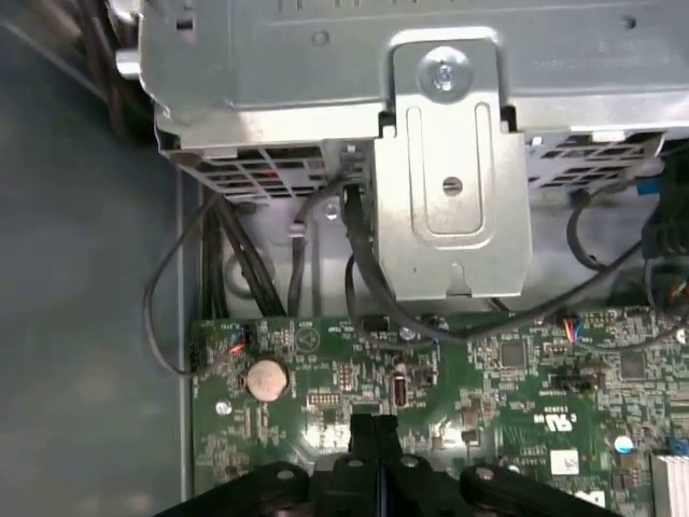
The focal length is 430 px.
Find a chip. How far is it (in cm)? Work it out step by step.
Pixel: (632, 361)
Edges: (632, 351), (632, 379)
Size in pixels = 379 - 351 = 28 px
Real size ~ 1.4 cm
Depth = focal length * real size / size in pixels = 430 * 1.4 / 28 = 21.5 cm
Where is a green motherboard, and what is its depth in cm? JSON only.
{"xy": [571, 417], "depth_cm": 20.8}
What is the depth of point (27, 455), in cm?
11.0
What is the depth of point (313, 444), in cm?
21.2
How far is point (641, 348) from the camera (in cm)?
20.8
